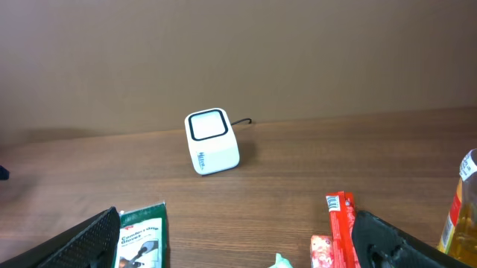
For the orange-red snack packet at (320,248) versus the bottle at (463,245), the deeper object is the orange-red snack packet.
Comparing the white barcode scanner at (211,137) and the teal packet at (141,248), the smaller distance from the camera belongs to the teal packet.
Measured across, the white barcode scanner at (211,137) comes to 9 cm.
